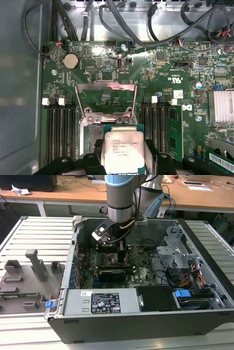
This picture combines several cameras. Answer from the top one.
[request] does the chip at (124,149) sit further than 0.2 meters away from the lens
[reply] no
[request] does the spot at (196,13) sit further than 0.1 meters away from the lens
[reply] yes
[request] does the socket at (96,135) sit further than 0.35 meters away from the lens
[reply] no
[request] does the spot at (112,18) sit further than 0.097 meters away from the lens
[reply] yes
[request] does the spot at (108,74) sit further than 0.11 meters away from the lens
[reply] yes
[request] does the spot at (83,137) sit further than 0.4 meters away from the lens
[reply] no
